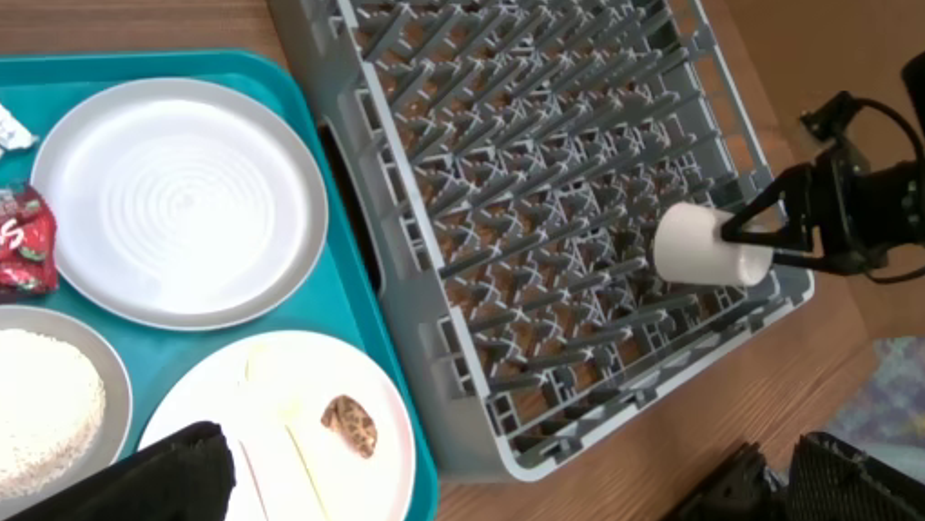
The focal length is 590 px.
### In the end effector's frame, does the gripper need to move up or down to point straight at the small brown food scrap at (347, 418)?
Down.

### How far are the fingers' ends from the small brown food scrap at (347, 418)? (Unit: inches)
14.7 inches.

